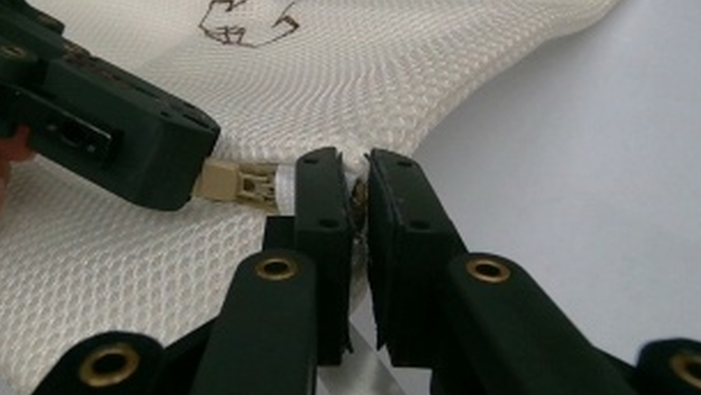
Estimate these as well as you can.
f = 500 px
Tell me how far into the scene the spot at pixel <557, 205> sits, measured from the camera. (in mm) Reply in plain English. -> The depth is 200 mm.
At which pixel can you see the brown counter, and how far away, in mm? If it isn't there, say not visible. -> not visible
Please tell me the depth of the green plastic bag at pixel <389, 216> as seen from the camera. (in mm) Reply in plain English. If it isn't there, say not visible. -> not visible
